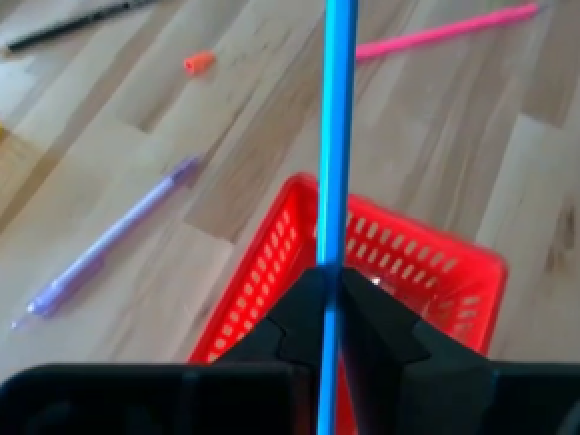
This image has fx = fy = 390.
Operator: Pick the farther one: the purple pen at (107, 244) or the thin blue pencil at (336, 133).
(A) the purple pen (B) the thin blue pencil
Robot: A
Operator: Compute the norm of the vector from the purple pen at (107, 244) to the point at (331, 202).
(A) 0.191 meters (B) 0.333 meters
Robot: A
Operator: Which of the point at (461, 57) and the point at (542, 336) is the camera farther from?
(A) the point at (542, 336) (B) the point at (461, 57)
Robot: B
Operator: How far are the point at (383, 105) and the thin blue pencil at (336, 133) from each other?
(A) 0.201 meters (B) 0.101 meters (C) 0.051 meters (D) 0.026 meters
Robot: A
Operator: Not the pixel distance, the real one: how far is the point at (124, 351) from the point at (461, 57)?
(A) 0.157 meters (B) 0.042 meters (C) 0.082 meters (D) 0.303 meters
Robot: D
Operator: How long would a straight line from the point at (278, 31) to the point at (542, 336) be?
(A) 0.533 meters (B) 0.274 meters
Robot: B
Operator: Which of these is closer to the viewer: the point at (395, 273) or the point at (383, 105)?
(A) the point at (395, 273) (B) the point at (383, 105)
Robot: A
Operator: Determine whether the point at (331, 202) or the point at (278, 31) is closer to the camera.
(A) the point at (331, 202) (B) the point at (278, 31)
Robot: A
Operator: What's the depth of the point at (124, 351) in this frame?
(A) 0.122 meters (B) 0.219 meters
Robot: B
